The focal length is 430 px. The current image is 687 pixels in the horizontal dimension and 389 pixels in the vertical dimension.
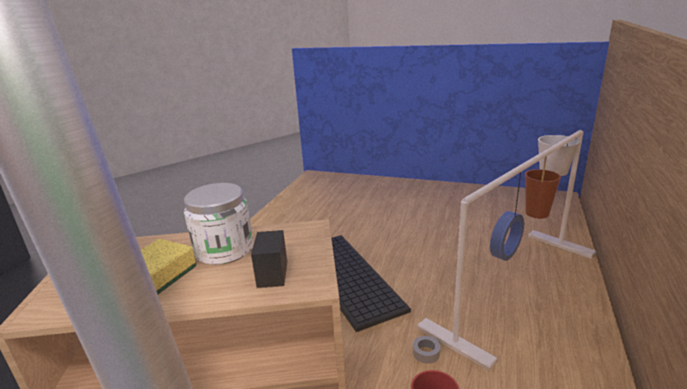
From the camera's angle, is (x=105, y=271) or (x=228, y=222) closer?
(x=105, y=271)

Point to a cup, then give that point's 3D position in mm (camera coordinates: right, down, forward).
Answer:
[558, 157], at (488, -84, 980)

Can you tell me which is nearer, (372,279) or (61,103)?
(61,103)

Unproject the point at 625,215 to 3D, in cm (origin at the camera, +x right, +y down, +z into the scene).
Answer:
(59.6, 4.4, 91.2)

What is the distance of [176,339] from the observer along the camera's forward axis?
681 mm

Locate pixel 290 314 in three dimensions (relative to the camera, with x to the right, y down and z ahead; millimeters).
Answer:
(-88, 199, 720)

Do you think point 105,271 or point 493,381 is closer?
point 105,271

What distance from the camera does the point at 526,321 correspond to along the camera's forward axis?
34.52 inches

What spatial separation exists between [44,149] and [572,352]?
863mm

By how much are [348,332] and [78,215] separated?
65.2 cm

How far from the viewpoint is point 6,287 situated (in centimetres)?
224.4

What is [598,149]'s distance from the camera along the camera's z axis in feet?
4.022

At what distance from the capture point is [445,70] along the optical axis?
1394 mm

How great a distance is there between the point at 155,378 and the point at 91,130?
215 millimetres

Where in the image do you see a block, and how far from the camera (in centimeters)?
[269,258], 55.1 centimeters

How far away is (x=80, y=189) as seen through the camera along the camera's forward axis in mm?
314

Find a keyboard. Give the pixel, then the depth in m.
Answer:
(363,289), 0.973 m

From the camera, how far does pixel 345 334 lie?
0.872 metres

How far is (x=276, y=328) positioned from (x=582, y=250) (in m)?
0.804

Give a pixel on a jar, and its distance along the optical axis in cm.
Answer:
[218,223], 59.2 cm

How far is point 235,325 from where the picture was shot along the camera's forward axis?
2.304 ft
